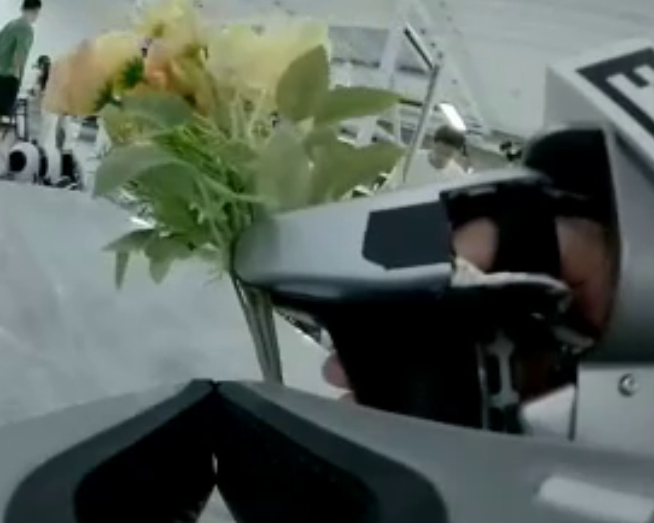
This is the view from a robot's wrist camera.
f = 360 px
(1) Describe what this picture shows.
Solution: A grey and black gripper device, with a person's hand partly visible, holds a bouquet of pale yellow and orange flowers with green leaves in a bright indoor space with people in the background.
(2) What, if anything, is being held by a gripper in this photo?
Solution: A gripper is holding a bunch of flowers by the stems.
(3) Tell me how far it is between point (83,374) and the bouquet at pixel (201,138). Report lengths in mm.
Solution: 200
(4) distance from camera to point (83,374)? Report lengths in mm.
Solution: 215
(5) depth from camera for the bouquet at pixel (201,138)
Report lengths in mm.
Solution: 120
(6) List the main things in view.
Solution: Flowers, gripper parts, a hand, people in the background
